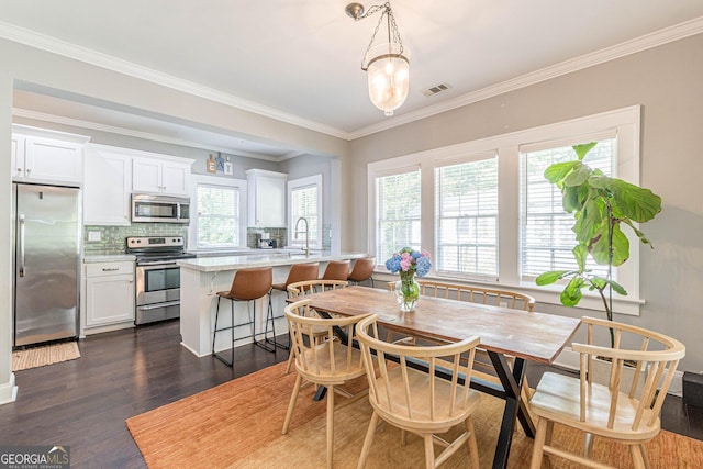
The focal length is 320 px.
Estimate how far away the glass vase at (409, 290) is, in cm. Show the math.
Opposite edges: (406, 274), (409, 312)
Physical size ≈ 25.3 cm
Size in pixels = √((409 - 406)² + (312 - 274)²) = 38 px
Distance from the camera = focal length · physical size / size in pixels = 320 · 25.3 / 38 = 213.1 cm
